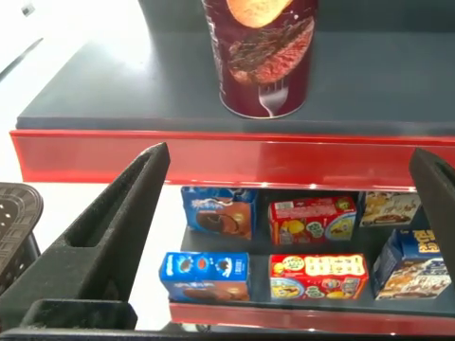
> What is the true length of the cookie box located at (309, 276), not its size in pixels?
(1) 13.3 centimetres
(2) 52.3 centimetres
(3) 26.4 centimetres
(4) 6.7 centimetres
1
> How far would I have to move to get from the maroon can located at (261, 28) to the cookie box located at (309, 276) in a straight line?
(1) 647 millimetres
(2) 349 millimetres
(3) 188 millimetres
2
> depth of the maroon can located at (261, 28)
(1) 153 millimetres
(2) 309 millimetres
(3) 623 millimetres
1
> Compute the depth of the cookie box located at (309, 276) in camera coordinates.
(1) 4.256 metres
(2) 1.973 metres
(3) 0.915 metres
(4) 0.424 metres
4
